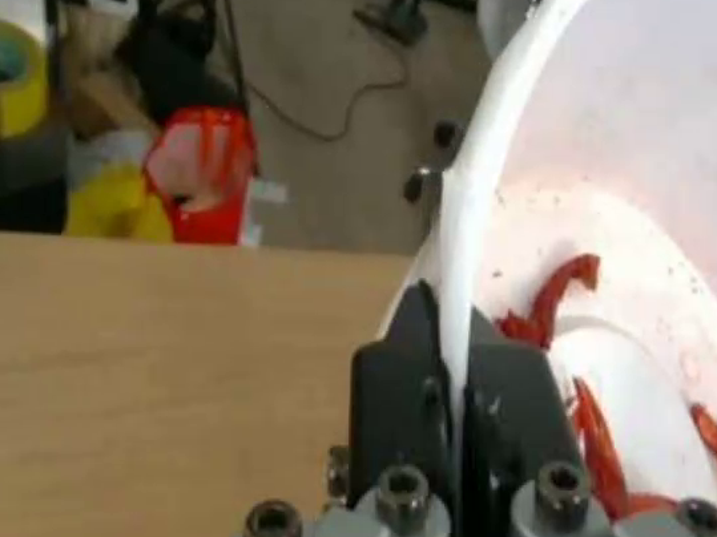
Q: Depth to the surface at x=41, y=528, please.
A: ~47.0 centimetres.
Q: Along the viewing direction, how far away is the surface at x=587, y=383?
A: ~20.2 centimetres.
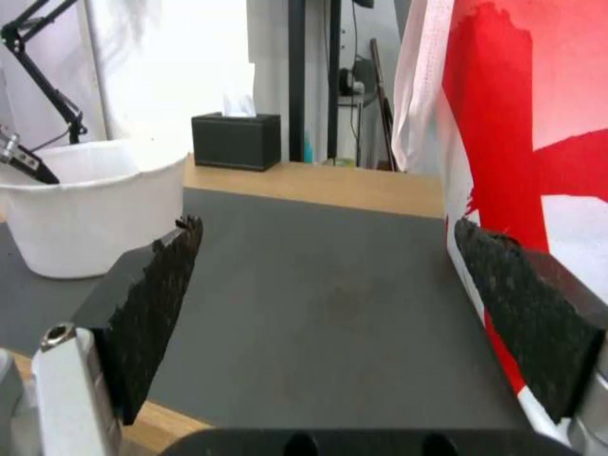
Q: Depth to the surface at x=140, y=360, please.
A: ~8.4 centimetres.
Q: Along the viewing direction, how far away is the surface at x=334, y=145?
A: ~153.6 centimetres.
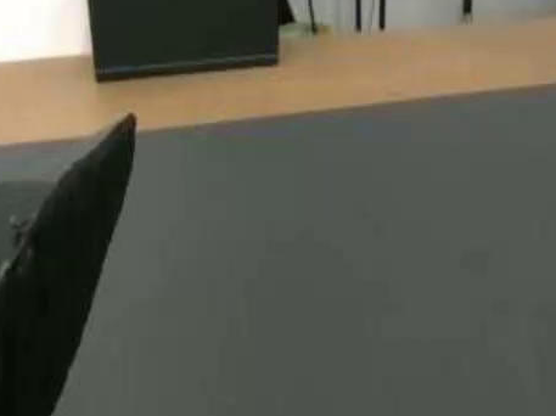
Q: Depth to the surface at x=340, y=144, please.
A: ~46.5 centimetres.
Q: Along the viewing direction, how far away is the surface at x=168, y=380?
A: ~26.2 centimetres.
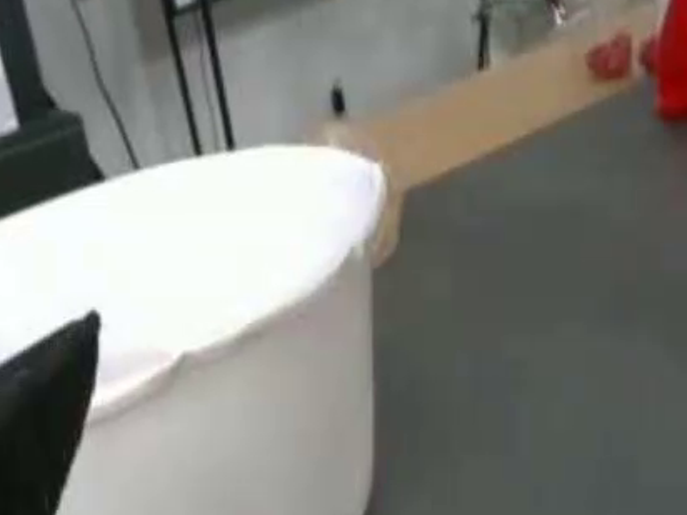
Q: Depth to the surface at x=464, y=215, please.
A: ~56.5 centimetres.
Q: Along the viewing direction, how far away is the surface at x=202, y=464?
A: ~23.0 centimetres.
